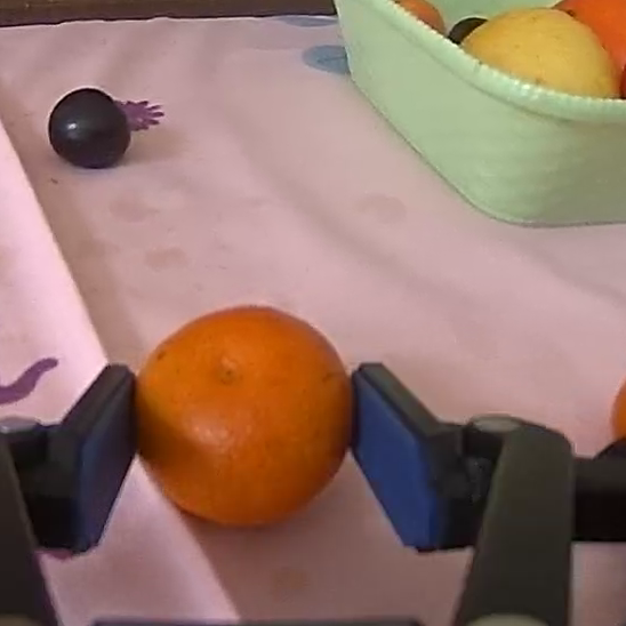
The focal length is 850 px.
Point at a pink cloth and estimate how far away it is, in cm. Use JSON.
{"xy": [351, 248], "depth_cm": 23.9}
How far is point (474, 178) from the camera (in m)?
0.263
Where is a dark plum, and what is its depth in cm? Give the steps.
Position in the image: (88, 128)
Edges: (48, 128), (130, 128)
Apparent span = 130 - 48 = 82 px
Real span ≈ 2.5 cm
Depth = focal length * real span / apparent span = 850 * 2.5 / 82 = 25.9 cm
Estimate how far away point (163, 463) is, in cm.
13.4
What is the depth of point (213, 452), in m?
0.130
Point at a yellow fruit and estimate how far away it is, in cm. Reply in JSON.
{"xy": [539, 50], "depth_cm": 24.7}
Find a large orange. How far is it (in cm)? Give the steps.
Position in the image: (242, 414)
Edges: (244, 305), (244, 529)
Apparent span = 529 - 305 = 224 px
Real span ≈ 3.8 cm
Depth = focal length * real span / apparent span = 850 * 3.8 / 224 = 14.4 cm
